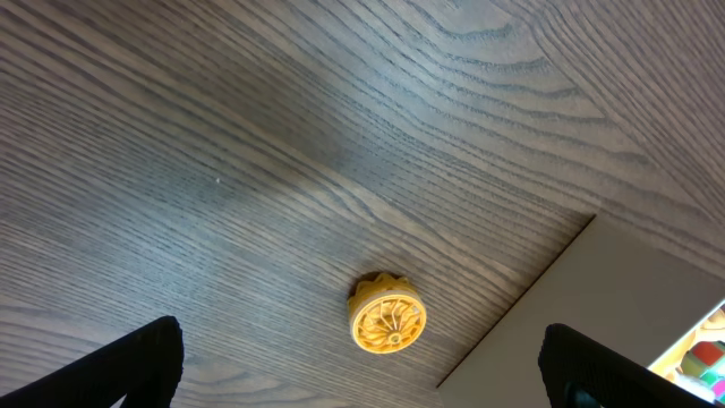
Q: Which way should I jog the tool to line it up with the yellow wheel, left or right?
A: Right.
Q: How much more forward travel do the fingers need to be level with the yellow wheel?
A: 4.4 inches.
